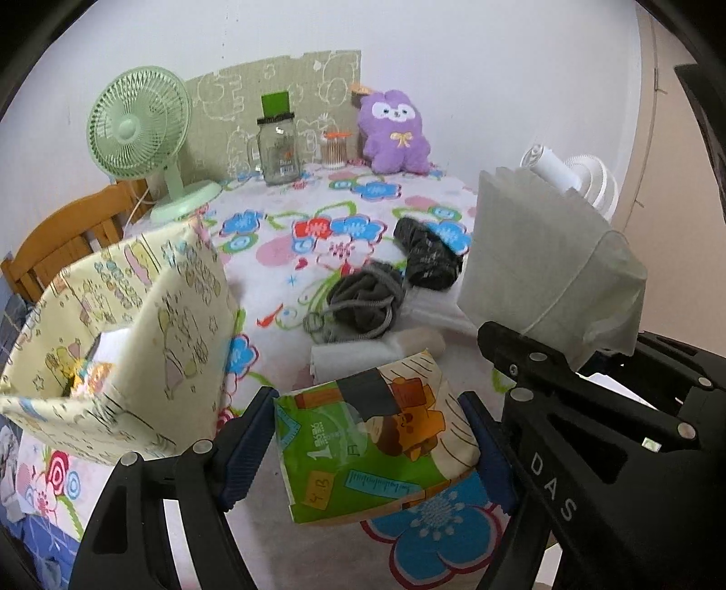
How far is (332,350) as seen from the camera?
186 millimetres

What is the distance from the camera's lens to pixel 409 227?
0.877 feet

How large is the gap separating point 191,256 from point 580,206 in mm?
200

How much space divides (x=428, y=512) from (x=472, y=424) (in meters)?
0.077

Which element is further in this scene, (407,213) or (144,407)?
(407,213)

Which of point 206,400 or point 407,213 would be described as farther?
point 407,213

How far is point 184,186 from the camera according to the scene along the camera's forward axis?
50.8cm

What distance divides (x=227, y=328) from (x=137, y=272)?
3.91 inches

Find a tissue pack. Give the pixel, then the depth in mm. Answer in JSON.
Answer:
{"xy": [377, 431], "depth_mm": 93}

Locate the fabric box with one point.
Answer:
[114,318]

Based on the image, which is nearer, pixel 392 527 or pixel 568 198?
pixel 568 198

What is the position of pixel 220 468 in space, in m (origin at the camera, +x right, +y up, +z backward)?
(-0.042, -0.044, -0.064)

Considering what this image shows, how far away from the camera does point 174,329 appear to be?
12.5cm

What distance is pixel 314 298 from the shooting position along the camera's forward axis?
0.249m

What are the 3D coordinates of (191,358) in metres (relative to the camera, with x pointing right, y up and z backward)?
(-0.102, -0.024, -0.140)

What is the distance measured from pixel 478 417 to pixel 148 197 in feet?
2.666

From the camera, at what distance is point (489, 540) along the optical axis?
10.7 cm

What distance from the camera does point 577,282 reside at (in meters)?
0.068

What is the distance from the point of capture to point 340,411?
0.101 m
